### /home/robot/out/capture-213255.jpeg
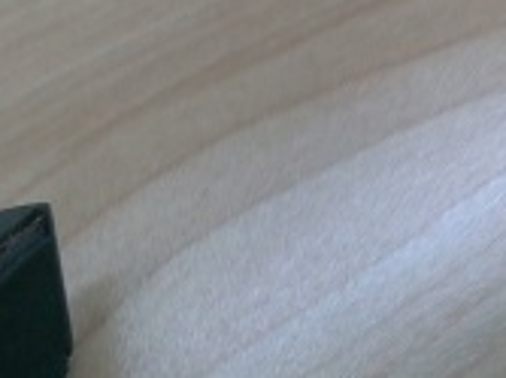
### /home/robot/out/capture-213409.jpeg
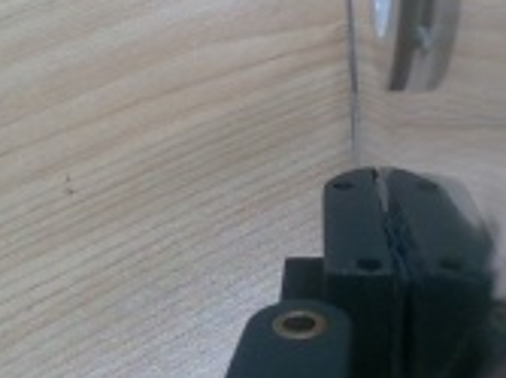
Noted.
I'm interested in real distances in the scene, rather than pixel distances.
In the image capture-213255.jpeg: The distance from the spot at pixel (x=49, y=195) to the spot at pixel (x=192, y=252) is 26 millimeters.
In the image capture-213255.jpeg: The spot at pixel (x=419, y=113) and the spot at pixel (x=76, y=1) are 67 millimeters apart.
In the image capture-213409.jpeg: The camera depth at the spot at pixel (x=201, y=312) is 162 millimeters.
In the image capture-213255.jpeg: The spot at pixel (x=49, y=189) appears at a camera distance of 115 millimeters.
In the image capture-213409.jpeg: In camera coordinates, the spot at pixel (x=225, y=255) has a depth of 169 millimeters.
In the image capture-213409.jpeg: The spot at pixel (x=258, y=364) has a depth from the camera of 71 millimeters.
